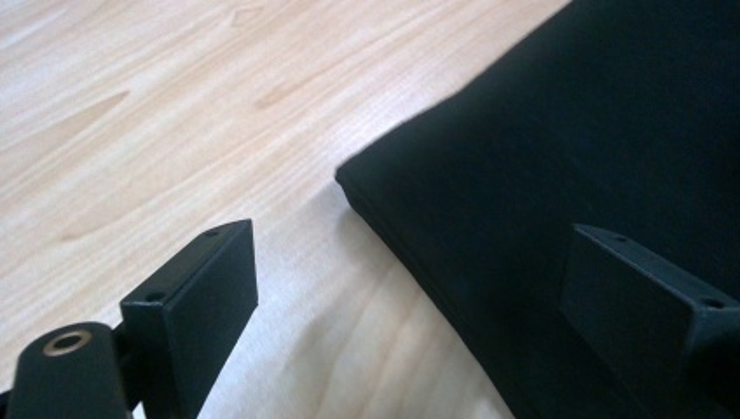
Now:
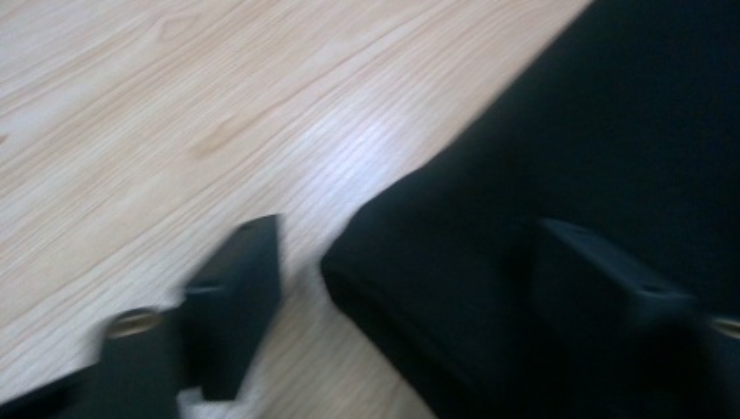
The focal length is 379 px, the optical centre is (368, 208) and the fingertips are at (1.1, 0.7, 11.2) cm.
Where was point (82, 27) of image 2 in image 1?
[178, 15]
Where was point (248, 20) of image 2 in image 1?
[300, 10]
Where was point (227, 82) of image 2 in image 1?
[282, 56]
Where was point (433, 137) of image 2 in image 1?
[437, 99]
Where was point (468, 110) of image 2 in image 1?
[467, 79]
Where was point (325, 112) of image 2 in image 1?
[356, 79]
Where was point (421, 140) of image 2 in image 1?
[427, 102]
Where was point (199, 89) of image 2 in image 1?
[262, 61]
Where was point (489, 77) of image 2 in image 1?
[488, 56]
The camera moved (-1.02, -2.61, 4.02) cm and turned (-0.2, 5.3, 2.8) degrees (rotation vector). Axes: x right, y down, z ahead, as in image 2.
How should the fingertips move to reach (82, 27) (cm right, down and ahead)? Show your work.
Same point in image 1: (178, 15)
Lens distortion: small
Without the rotation = (178, 15) rotated by (0.2, -5.3, -2.8) degrees = (121, 14)
Parallax in x = 121 − 82 = 39 px
Pixels from centre = 121 − 368 = -247 px
Depth = (focal length × move right − pixels from centre × move ahead) ÷ parallax = (379 × (-1.02) − (-247) × 4.02) ÷ 39 = (-386.58 − (-992.94)) ÷ 39 = 606.36 ÷ 39 = 15.5 cm
Right of the camera = (x − centre x) × depth ÷ focal length = (82 − 368) × 15.5 ÷ 379 = -11.7 cm
Down from the camera = (y − centre y) × depth ÷ focal length = (27 − 208) × 15.5 ÷ 379 = -7.4 cm
Offset = (right, down, depth) − fingertips = (-11.7, -7.4, 15.5) − (1.1, 0.7, 11.2) = (-12.8, -8.1, 4.3) cm
Between the fingers? no
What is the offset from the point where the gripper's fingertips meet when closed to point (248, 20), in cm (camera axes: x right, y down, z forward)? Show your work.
Same point in image 1: (300, 10)
Lens distortion: small
Without the rotation = (300, 10) rotated by (0.2, -5.3, -2.8) degrees = (253, 8)
Parallax in y = 8 − 20 = -12 px
Pixels from centre = 8 − 208 = -200 px
Depth = (focal length × move down − pixels from centre × move ahead) ÷ parallax = (379 × (-2.61) − (-200) × 4.02) ÷ (-12) = (-989.19 − (-804)) ÷ (-12) = -185.19 ÷ (-12) = 15.4 cm
Right of the camera = (x − centre x) × depth ÷ focal length = (248 − 368) × 15.4 ÷ 379 = -4.9 cm
Down from the camera = (y − centre y) × depth ÷ focal length = (20 − 208) × 15.4 ÷ 379 = -7.6 cm
Offset = (right, down, depth) − fingertips = (-4.9, -7.6, 15.4) − (1.1, 0.7, 11.2) = (-6.0, -8.3, 4.2) cm
Between the fingers? no
